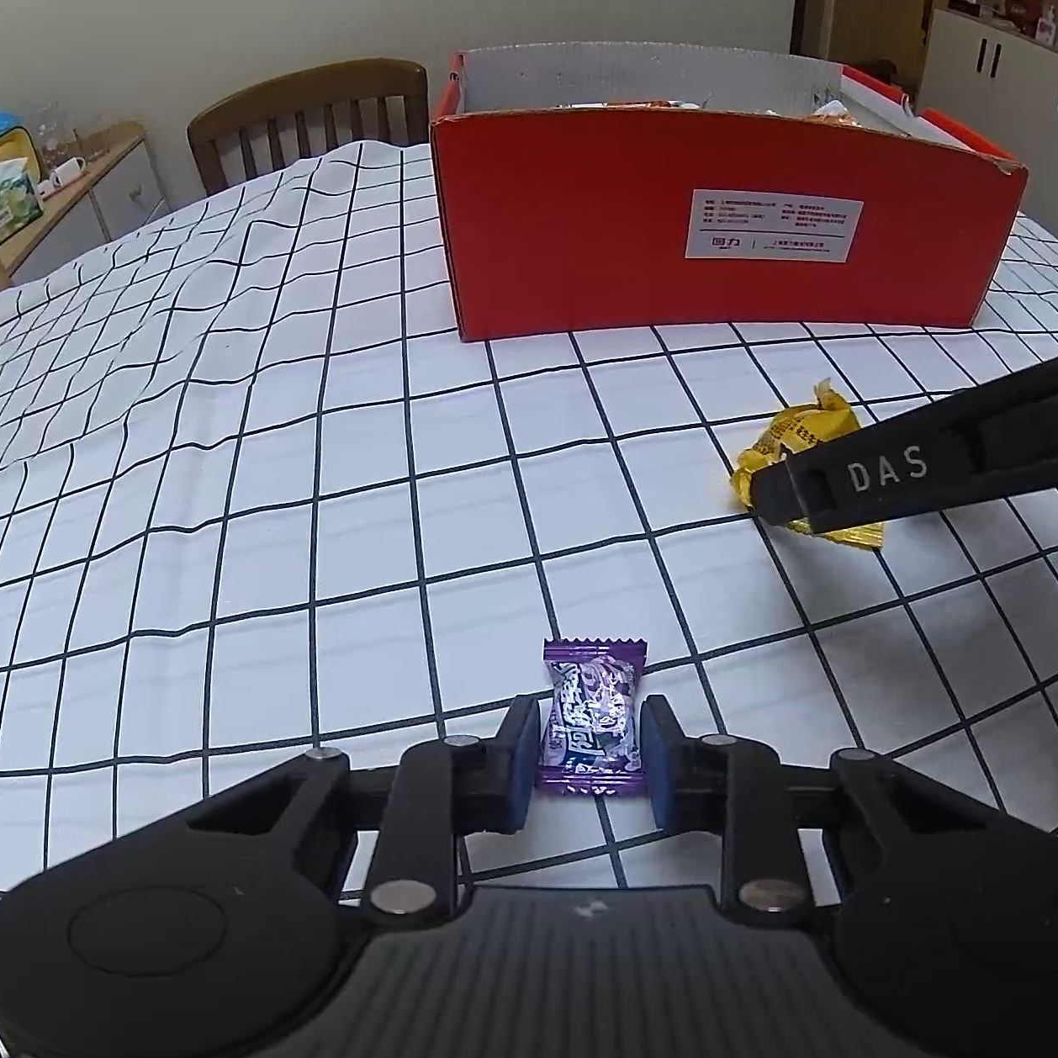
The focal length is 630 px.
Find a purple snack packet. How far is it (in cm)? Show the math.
Position in the image: (588, 753)
Edge pixels: (589, 793), (592, 639)
Apparent size = √((592 - 589)² + (793 - 639)²) = 154 px
True size ≈ 4.0 cm
Distance = focal length × true size / apparent size = 630 × 4.0 / 154 = 16.4 cm
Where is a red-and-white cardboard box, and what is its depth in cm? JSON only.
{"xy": [579, 218], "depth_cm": 22.3}
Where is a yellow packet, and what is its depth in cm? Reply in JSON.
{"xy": [803, 426], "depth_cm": 18.4}
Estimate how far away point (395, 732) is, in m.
0.17
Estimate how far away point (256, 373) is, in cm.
26.3
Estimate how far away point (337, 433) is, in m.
0.24
